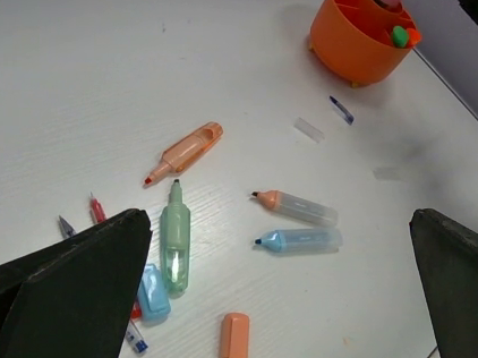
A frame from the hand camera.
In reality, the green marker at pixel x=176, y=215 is 3 centimeters wide.
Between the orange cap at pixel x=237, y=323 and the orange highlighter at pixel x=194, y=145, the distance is 19 centimeters.
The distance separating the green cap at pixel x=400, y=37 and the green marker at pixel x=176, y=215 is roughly 38 centimeters.
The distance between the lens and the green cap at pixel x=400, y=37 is 60 centimeters.
